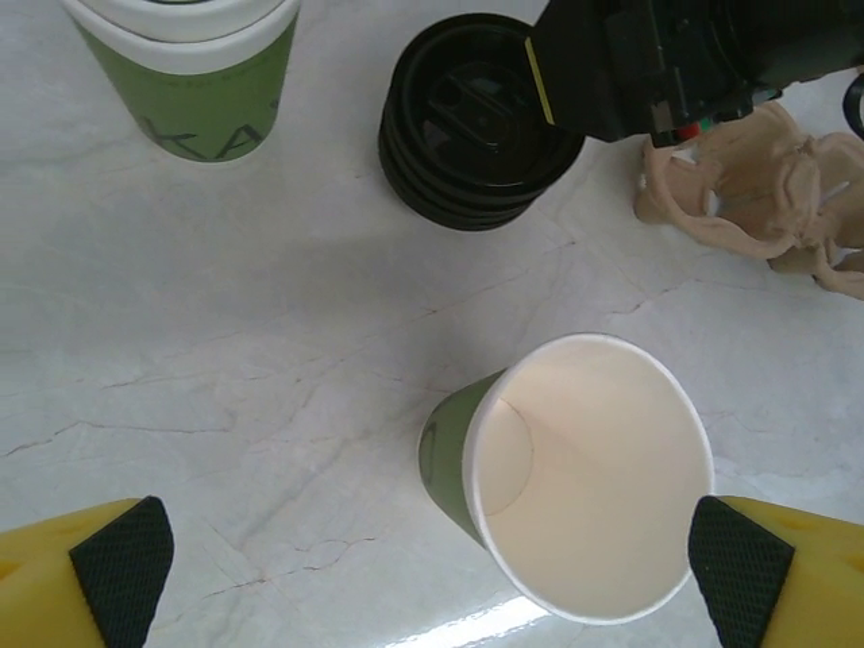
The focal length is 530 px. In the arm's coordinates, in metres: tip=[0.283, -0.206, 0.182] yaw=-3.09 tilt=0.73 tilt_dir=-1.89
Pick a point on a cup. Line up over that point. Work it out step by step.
Cup: at (571, 462)
Spot straight below the gripper: (318, 476)
Error right in the picture ≈ 0.111 m
Error up in the picture ≈ 0.005 m
Picture right, in the arm's axes = (cos(yaw), sin(yaw)) = (cos(-3.09), sin(-3.09)) = (-0.999, -0.052)
Picture up, in the arm's axes = (-sin(yaw), cos(yaw)) = (0.052, -0.999)
Move = error right × picture right + error up × picture up = 0.111 × (-0.999, -0.052) + 0.005 × (0.052, -0.999) = (-0.111, -0.011) m
Goal = tip + move = (0.283, -0.206) + (-0.111, -0.011) = (0.172, -0.217) m
Distance to move = √((-0.111)² + (-0.011)²) = 0.112 m
Lined up before the move (within 0.02 m)? 0.112 ≥ 0.02, so no
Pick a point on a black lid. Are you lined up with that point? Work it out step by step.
Black lid: at (469, 149)
Spot straight below the gripper: (318, 476)
Error right in the picture ≈ 0.063 m
Error up in the picture ≈ 0.154 m
Picture right, in the arm's axes = (cos(yaw), sin(yaw)) = (cos(-3.09), sin(-3.09)) = (-0.999, -0.052)
Picture up, in the arm's axes = (-sin(yaw), cos(yaw)) = (0.052, -0.999)
Move = error right × picture right + error up × picture up = 0.063 × (-0.999, -0.052) + 0.154 × (0.052, -0.999) = (-0.055, -0.157) m
Goal = tip + move = (0.283, -0.206) + (-0.055, -0.157) = (0.228, -0.363) m
Distance to move = √((-0.055)² + (-0.157)²) = 0.166 m
Lined up (within 0.02 m)? 0.166 ≥ 0.02, so no
